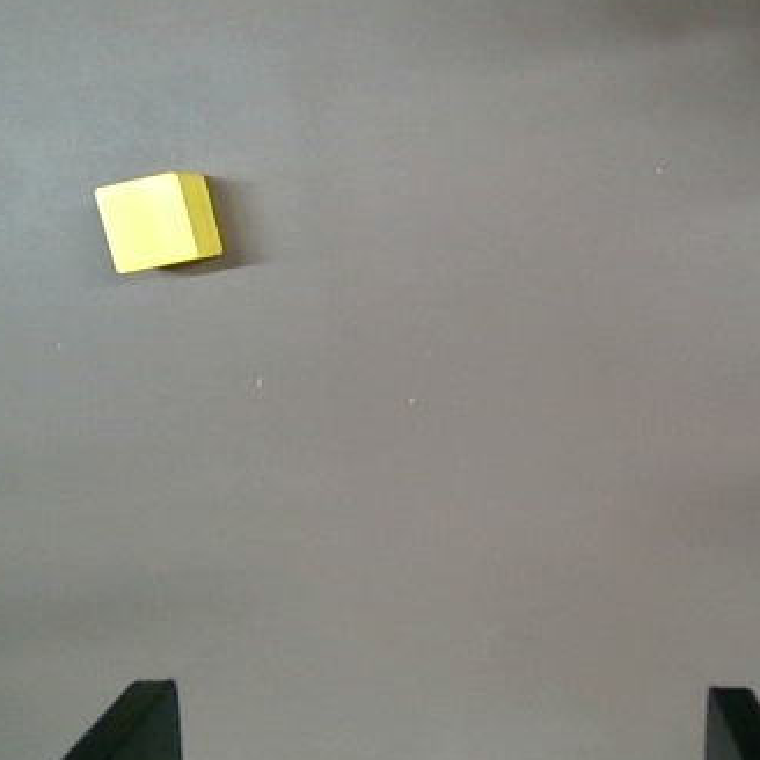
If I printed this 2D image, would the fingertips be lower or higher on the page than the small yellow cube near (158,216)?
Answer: lower
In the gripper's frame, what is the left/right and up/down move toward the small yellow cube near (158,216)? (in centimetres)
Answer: left by 18.6 centimetres; up by 11.4 centimetres
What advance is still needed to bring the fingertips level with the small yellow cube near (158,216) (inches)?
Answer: approx. 14.2 inches
